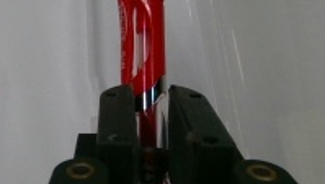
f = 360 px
the spot at pixel column 154, row 150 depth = 8.8 centimeters
the spot at pixel column 116, row 150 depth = 7.1 centimeters
farther from camera (the spot at pixel column 43, row 30 vs the spot at pixel column 314, row 158) = the spot at pixel column 43, row 30
further back: the spot at pixel column 108, row 165 or the spot at pixel column 59, row 52 = the spot at pixel column 59, row 52
3D distance between the spot at pixel column 154, row 150 and the spot at pixel column 59, row 52 = 13.4 centimeters
distance camera to the spot at pixel column 312, row 42 = 22.9 centimeters
